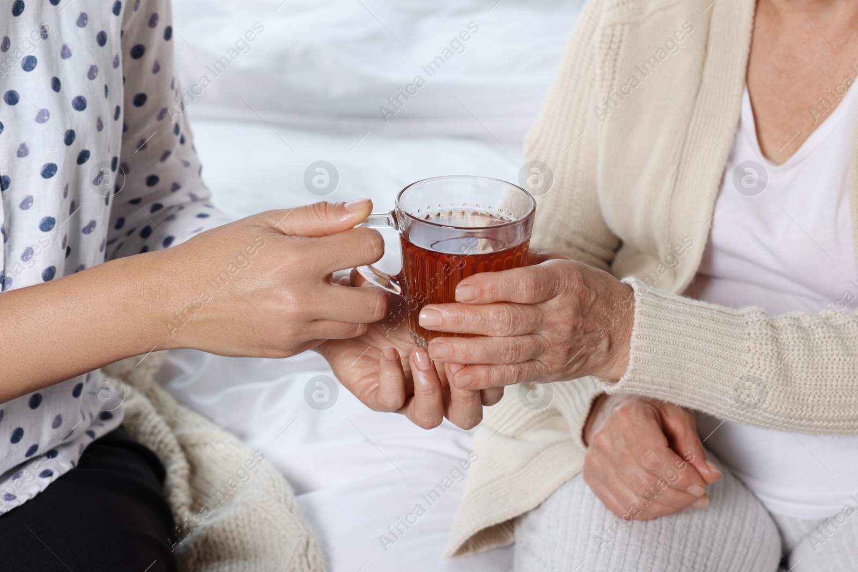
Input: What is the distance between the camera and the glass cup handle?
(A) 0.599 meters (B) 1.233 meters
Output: A
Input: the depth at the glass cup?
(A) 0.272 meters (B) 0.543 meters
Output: B
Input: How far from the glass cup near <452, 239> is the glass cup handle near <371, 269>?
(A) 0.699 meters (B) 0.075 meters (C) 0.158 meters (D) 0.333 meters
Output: B
